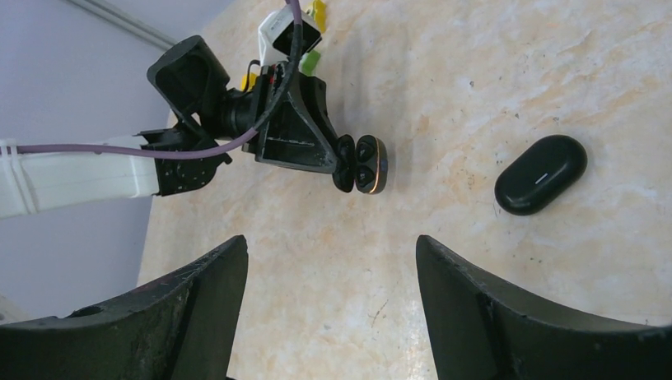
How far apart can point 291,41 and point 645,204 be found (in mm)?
321

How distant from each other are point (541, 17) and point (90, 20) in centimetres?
93.5

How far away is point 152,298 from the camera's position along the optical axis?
0.081 meters

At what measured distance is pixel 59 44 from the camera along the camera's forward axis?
768 mm

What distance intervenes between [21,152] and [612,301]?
47.2 cm

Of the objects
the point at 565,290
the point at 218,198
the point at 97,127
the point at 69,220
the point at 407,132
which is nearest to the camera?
the point at 565,290

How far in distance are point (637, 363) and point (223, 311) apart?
0.105 meters

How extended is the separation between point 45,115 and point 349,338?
77.3 cm

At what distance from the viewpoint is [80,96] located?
30.65 inches

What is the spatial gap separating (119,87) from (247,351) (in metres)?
0.715

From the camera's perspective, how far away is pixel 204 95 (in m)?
0.372

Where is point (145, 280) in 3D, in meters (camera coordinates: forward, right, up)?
(0.721, -0.387, -0.185)

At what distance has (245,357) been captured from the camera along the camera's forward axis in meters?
0.452

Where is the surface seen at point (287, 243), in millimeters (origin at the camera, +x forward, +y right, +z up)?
(449, -60, -68)

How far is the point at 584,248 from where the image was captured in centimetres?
23.8

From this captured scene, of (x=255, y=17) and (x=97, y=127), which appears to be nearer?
(x=255, y=17)

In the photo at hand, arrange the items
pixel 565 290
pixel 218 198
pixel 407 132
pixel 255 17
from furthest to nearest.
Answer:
pixel 255 17
pixel 218 198
pixel 407 132
pixel 565 290

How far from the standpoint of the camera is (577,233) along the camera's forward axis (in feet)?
0.795

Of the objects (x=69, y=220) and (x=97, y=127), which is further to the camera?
(x=97, y=127)

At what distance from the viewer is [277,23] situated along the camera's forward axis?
355 millimetres

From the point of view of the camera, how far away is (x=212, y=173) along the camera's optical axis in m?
0.402

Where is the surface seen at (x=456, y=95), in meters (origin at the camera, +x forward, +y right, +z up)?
(0.335, 0.114, 0.090)
